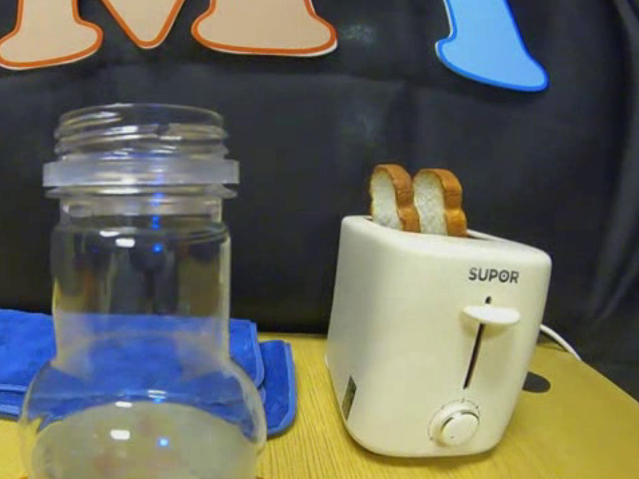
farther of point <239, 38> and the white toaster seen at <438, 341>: Point <239, 38>
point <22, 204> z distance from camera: 39.5 centimetres
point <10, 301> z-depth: 42.3 centimetres
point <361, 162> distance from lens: 45.2 centimetres
